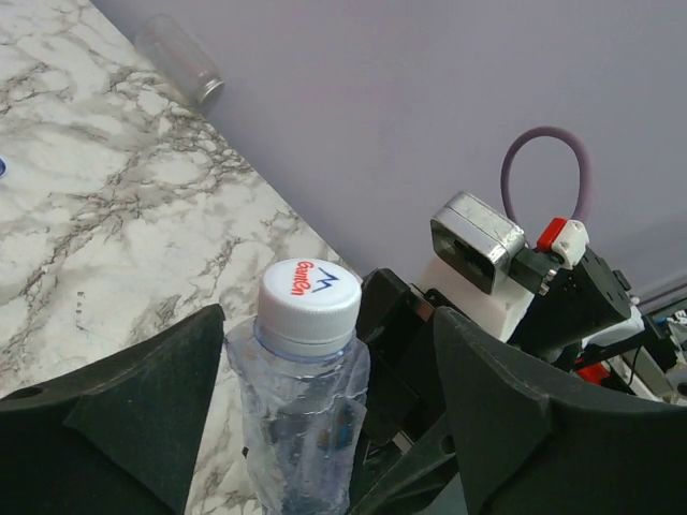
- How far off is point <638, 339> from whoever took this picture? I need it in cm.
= 47.8
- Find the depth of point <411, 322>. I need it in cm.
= 24.7
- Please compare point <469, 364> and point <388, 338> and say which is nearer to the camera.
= point <469, 364>
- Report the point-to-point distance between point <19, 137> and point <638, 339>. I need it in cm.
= 71.3
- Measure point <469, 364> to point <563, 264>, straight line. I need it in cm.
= 11.7
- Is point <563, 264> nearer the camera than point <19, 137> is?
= Yes
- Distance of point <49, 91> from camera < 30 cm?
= No
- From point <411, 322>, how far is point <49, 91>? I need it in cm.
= 51.9
